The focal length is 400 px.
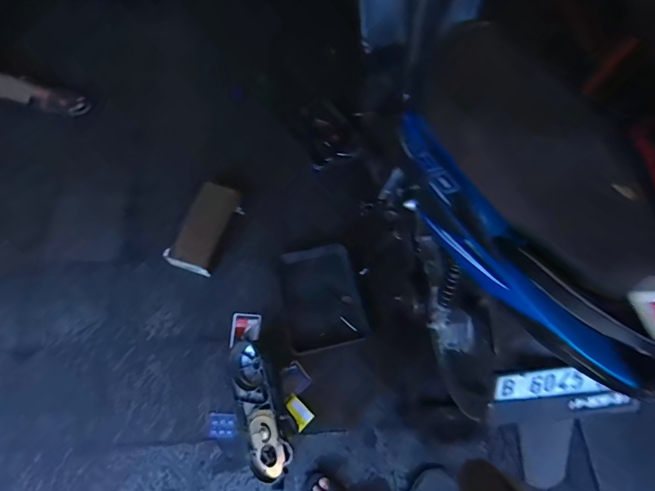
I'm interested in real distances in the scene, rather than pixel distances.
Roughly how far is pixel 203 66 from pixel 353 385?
6.330 ft

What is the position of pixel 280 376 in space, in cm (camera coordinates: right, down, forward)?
(-14.6, 40.5, 123.1)

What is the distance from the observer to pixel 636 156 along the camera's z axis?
4.894 ft

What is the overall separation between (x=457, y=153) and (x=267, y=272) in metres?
0.851

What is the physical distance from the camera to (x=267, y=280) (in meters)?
1.411

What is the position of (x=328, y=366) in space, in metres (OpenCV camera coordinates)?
(0.001, 0.385, 1.270)

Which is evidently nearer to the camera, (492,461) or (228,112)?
(492,461)

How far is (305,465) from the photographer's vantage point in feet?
3.791

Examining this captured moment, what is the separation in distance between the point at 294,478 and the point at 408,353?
1.651 feet

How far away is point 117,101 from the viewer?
2.015 metres

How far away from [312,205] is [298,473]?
2.926 feet

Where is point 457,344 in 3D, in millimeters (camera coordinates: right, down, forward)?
(331, 254, 1033)

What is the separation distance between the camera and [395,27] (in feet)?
4.287

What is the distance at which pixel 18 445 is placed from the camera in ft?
3.758

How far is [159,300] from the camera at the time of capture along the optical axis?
134.8 centimetres

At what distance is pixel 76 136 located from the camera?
154.2 centimetres

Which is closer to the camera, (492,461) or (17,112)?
(492,461)

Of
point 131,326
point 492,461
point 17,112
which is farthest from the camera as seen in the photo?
point 17,112

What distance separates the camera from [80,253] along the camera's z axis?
1.533 meters

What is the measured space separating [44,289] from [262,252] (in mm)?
744

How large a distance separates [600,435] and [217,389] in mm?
1152

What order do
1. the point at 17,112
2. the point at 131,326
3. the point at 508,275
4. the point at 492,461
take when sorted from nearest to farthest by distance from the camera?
the point at 508,275, the point at 492,461, the point at 131,326, the point at 17,112
